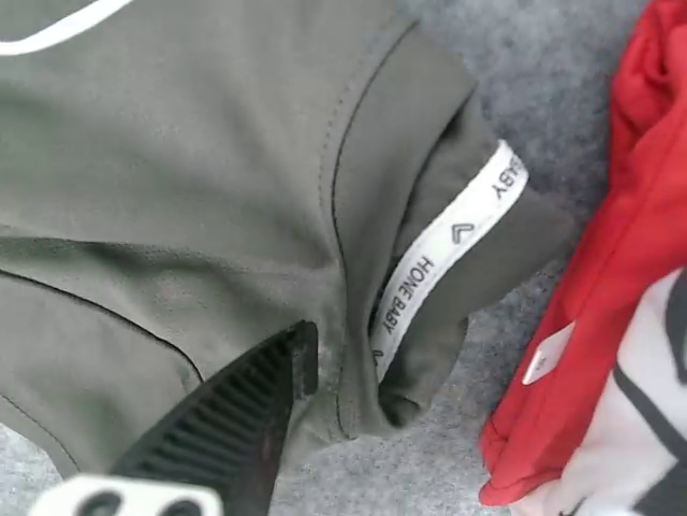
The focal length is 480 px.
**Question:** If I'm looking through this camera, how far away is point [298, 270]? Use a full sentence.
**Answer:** In this image, the depth of point [298, 270] is roughly 13.9 cm.

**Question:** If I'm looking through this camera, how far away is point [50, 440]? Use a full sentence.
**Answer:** In this image, the depth of point [50, 440] is roughly 17.1 cm.

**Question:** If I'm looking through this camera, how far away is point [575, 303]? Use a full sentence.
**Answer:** In this image, the depth of point [575, 303] is roughly 12.6 cm.

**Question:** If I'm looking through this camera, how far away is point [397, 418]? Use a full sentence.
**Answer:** In this image, the depth of point [397, 418] is roughly 14.2 cm.

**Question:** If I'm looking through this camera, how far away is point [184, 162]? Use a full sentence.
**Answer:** In this image, the depth of point [184, 162] is roughly 12.8 cm.

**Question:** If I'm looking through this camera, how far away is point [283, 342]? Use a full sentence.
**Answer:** In this image, the depth of point [283, 342] is roughly 11.9 cm.

